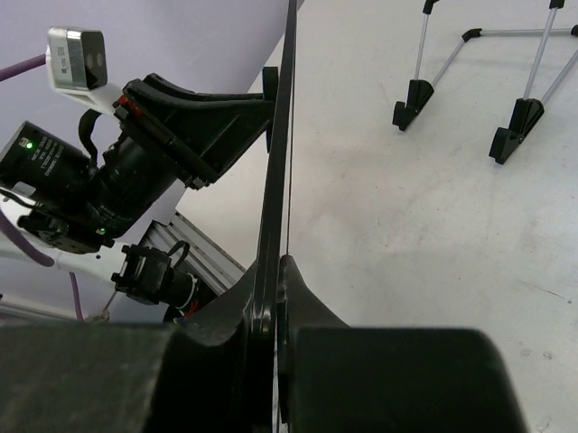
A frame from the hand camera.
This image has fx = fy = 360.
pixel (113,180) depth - 12 inches
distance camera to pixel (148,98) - 11 inches
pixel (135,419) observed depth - 1 inch
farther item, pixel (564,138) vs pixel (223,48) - pixel (223,48)
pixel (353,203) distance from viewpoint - 20 inches
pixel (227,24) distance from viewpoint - 34 inches
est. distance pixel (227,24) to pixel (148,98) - 28 inches
